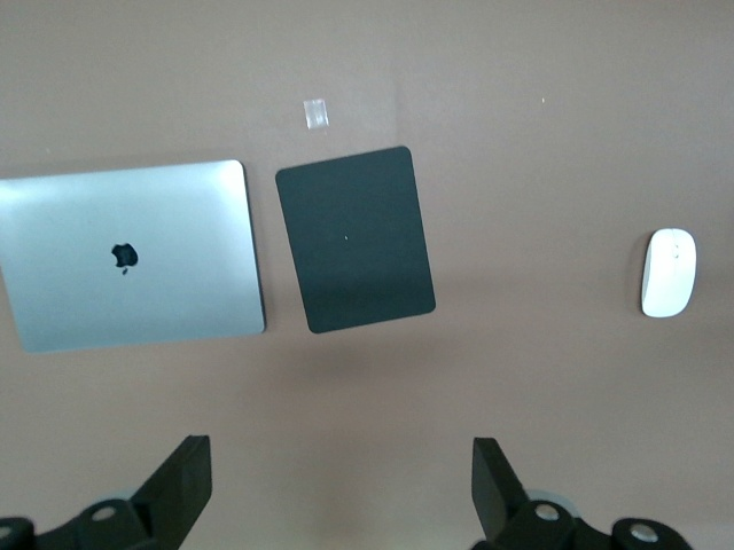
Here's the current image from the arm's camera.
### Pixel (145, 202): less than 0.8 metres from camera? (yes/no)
Yes.

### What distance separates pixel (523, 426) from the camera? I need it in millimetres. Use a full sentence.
In this image, the depth of pixel (523, 426) is roughly 606 millimetres.

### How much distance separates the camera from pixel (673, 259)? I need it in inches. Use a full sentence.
Measured from the camera, pixel (673, 259) is 21.1 inches away.

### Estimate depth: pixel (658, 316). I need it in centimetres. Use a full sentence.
The z-distance from the camera to pixel (658, 316) is 56.5 centimetres.

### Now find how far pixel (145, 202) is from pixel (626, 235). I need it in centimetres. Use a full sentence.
Between pixel (626, 235) and pixel (145, 202), the distance is 58.3 centimetres.

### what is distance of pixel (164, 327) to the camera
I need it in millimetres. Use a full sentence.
From where the picture was taken, pixel (164, 327) is about 552 millimetres away.

